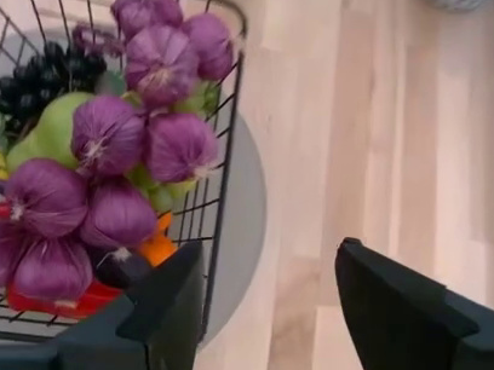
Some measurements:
fingertips to the basket at (x=219, y=206), forward component along the gripper's pointing direction only in centimetres? A rough figure will do. Don't use digits.
=> Eighteen centimetres.
lateral offset of the basket at (x=219, y=206) from the gripper fingers in centimetres? A rough figure will do. Don't use digits.
=> Left by two centimetres.
